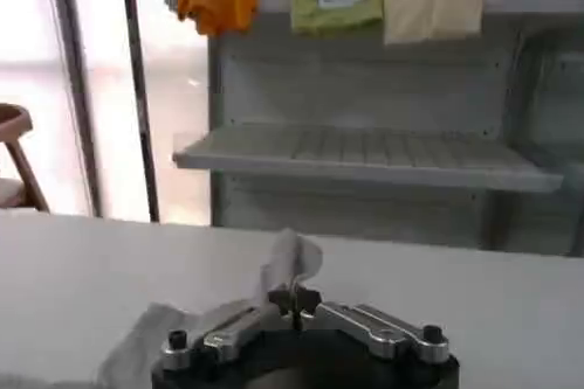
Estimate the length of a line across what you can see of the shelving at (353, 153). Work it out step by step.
True span ≈ 85.8 cm
Edges: (195, 143), (534, 165)
Span in pixels = √((534 - 195)² + (165 - 143)²) = 340 px
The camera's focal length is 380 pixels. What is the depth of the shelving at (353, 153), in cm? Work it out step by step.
Distance = focal length · true span / span in pixels = 380 · 85.8 / 340 = 95.9 cm
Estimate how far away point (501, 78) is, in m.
1.114
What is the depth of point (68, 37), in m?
1.531
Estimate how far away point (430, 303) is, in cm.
29.7
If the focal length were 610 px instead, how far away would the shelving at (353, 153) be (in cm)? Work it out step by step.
Distance = focal length · true span / span in pixels = 610 · 85.8 / 340 = 153.9 cm
